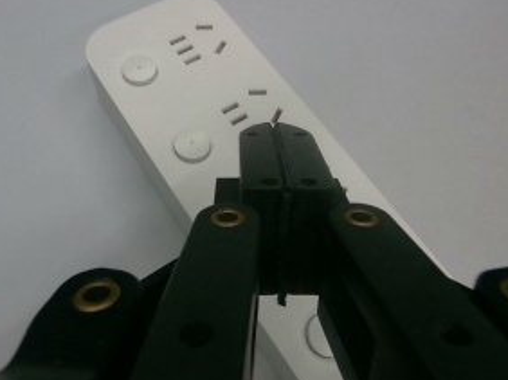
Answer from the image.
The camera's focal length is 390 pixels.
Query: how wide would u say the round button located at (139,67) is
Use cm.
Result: Approx. 1.4 centimeters
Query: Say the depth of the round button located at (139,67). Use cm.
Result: Approx. 16.7 centimeters
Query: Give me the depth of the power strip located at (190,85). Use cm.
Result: Approx. 16.8 centimeters
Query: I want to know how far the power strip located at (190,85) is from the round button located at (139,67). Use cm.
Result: Approx. 2.3 centimeters
